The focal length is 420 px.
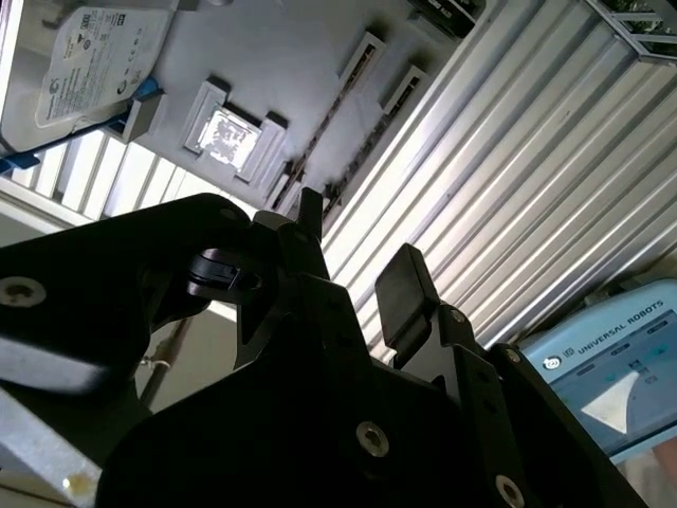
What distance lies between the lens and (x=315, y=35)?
0.281 m

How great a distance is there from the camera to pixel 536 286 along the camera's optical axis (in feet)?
1.281

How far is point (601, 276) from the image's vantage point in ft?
1.261

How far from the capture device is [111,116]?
267mm

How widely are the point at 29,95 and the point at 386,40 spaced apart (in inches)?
8.28

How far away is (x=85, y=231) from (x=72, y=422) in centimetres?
3.8

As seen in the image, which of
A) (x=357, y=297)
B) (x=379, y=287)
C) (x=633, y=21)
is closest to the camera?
(x=379, y=287)

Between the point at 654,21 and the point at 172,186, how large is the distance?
0.352 metres

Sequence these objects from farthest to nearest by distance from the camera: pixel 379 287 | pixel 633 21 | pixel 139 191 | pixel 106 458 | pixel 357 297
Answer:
pixel 357 297 → pixel 139 191 → pixel 633 21 → pixel 379 287 → pixel 106 458

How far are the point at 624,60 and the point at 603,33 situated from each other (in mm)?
27

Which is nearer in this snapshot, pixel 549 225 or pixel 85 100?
pixel 85 100

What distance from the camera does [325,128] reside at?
31.2cm

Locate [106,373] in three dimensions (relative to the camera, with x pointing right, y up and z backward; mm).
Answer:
(-35, -18, -63)

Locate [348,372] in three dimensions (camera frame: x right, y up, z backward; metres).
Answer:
(0.002, -0.021, -0.072)

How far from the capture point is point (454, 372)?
9.0 cm

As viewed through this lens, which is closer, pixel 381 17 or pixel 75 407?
pixel 75 407

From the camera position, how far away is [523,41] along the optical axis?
11.28 inches

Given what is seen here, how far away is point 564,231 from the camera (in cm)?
36.1

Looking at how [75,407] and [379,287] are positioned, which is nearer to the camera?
[75,407]

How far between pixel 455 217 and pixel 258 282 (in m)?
0.280

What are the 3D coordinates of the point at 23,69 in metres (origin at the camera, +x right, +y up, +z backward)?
(-0.126, 0.074, -0.166)

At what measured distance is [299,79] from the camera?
0.968ft

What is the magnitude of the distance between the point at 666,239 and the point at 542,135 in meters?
0.160
